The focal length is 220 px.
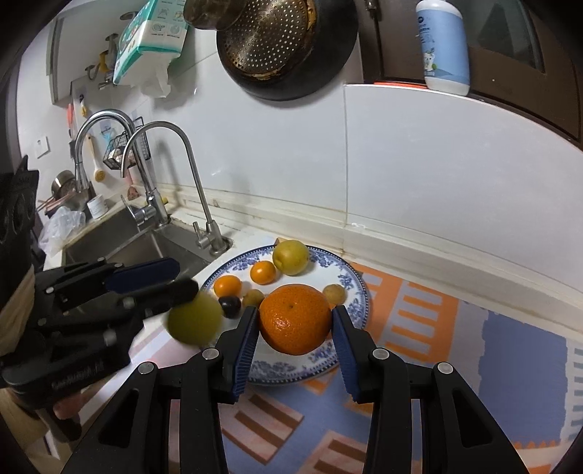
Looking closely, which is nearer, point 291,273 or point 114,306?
point 114,306

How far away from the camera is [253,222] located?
17.06 inches

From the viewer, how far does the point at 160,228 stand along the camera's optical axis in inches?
20.86

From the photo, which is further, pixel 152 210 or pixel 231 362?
pixel 152 210

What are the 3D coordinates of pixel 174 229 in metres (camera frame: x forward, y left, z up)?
(0.506, 0.302, 0.053)

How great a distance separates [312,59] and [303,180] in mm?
184

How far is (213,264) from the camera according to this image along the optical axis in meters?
0.35

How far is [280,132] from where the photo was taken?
304 mm

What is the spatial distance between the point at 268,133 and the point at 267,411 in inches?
14.31

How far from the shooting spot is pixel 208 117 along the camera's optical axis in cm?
36.1

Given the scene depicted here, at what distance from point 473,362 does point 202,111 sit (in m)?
0.58

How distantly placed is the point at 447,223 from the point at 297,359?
0.24 metres

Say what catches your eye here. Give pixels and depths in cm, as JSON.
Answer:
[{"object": "dark plum", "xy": [230, 305], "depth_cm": 25.0}, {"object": "yellow-green fruit", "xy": [290, 257], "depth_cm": 28.7}, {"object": "blue-and-white plate", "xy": [350, 277], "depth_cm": 28.3}, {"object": "patterned mat", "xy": [474, 346], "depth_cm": 17.9}, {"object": "blurred green fruit", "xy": [195, 317], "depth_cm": 12.3}, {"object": "small yellowish fruit", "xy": [334, 294], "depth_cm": 25.2}]

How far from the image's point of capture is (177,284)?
4.62 inches

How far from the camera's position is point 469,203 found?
205mm

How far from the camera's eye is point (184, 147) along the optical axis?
459mm

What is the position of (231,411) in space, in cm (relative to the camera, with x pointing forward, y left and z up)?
(16.7, 6.0, -15.2)

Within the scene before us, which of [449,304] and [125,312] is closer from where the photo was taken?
[125,312]
